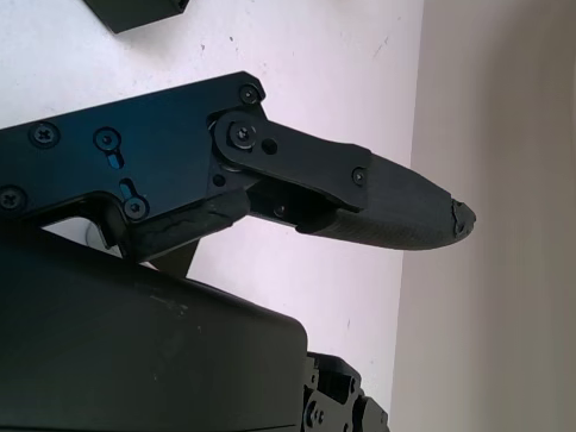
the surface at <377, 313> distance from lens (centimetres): 54.5
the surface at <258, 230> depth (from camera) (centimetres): 30.5
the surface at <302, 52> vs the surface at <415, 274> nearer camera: surface at <302, 52>
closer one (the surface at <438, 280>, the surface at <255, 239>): surface at <255, 239>
